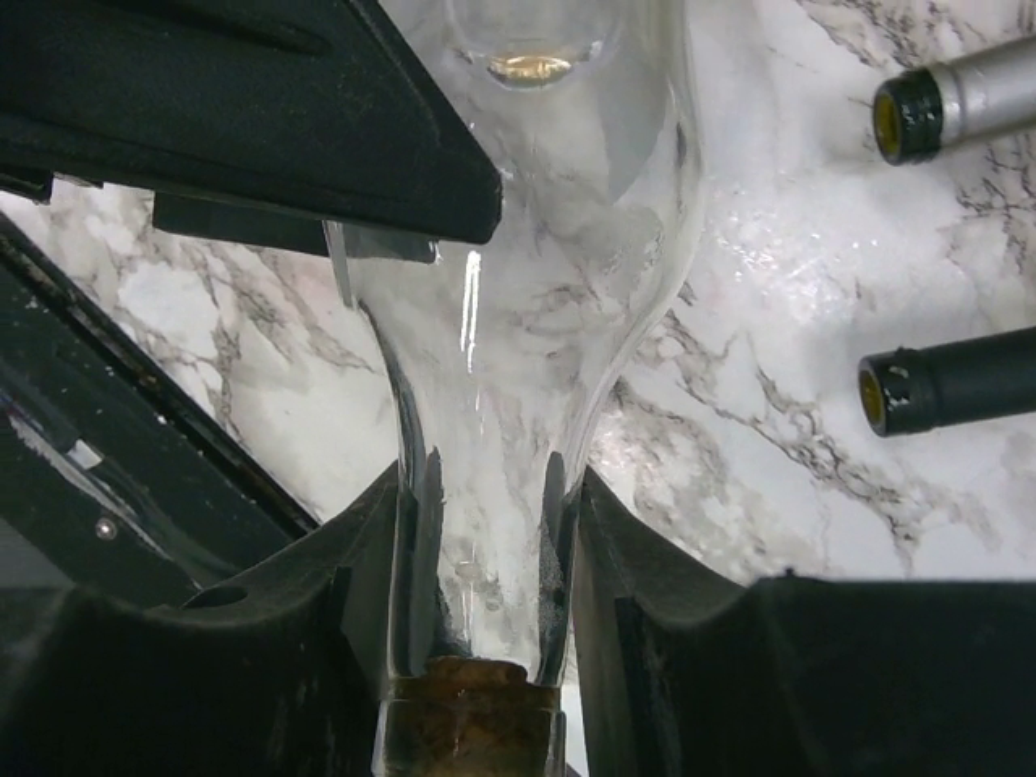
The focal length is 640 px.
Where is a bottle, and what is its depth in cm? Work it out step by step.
Pixel: (941, 106)
Edge pixels: (947, 62), (970, 139)
Size in pixels = √((970 − 947)² + (139 − 62)²) = 80 px
True size ≈ 2.4 cm
Depth = focal length × true size ÷ size in pixels = 640 × 2.4 ÷ 80 = 19.2 cm
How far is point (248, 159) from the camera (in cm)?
8.9
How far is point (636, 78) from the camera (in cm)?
12.3
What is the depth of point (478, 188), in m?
0.103
